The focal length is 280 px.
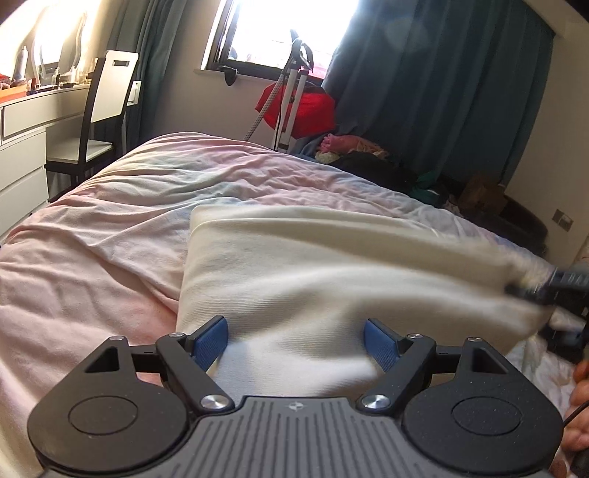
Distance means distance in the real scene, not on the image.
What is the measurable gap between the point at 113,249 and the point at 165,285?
88 mm

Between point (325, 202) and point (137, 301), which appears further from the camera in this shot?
point (325, 202)

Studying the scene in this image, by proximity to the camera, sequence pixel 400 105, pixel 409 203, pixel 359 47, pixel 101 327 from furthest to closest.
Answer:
pixel 400 105 → pixel 359 47 → pixel 409 203 → pixel 101 327

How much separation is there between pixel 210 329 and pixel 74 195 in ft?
1.212

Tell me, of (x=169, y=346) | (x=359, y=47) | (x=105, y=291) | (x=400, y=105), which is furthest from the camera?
(x=400, y=105)

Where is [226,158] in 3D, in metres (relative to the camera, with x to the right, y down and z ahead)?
(-0.153, -0.215, 0.556)

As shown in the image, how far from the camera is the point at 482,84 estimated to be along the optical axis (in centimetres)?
130.9

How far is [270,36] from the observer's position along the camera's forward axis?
1391 millimetres

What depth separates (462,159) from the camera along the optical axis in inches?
64.47

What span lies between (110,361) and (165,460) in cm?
5.8

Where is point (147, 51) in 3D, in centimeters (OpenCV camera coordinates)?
(-98.6, -135.5, 121.5)

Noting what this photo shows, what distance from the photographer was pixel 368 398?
2.51 inches

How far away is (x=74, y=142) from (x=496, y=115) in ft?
9.020

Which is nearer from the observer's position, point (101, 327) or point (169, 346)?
point (169, 346)

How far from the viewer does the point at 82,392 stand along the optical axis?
0.051m

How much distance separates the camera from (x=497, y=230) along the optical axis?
112.6 centimetres

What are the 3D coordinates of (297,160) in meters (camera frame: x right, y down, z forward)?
(0.000, -0.253, 0.682)

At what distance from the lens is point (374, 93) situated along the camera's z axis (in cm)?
141.6

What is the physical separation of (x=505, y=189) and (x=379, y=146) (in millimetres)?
1194

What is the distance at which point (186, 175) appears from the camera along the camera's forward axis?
44.5 cm

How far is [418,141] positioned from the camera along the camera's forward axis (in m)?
1.598

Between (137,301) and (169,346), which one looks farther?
(137,301)

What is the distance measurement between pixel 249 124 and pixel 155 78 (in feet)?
2.471
